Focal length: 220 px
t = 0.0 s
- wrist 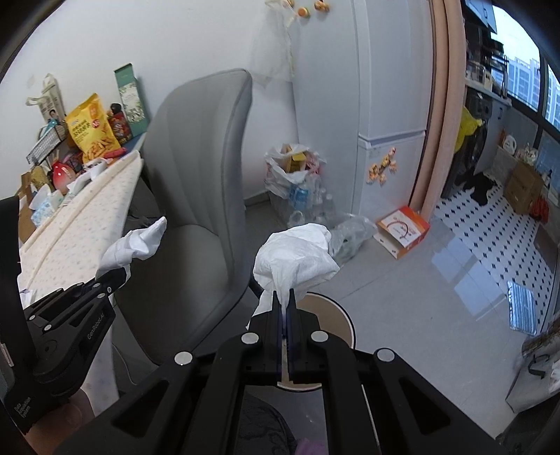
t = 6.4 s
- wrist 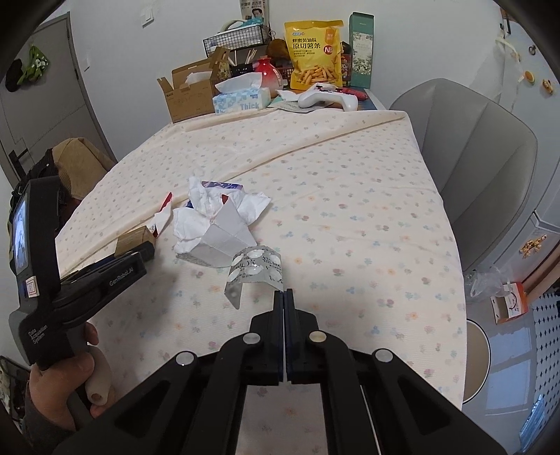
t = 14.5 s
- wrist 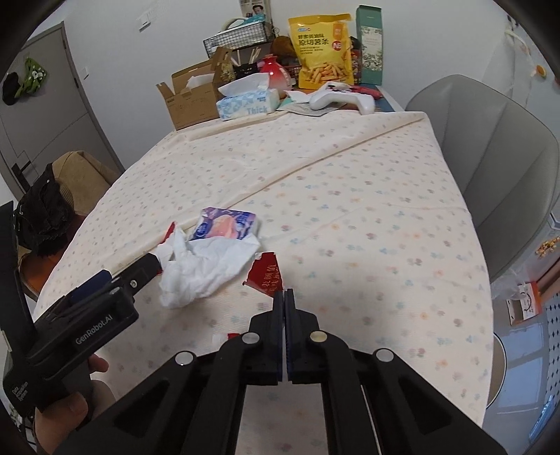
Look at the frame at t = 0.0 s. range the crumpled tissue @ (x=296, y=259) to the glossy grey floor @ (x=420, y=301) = 39 inches
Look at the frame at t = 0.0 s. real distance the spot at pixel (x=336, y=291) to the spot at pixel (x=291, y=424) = 24 inches
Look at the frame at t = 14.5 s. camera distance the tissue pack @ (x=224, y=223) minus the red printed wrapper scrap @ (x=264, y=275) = 3 inches
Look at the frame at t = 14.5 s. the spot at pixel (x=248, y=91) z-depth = 17 inches
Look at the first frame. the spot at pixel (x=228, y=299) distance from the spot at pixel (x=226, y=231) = 8 inches
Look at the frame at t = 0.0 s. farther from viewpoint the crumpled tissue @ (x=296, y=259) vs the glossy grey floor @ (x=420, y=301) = the glossy grey floor
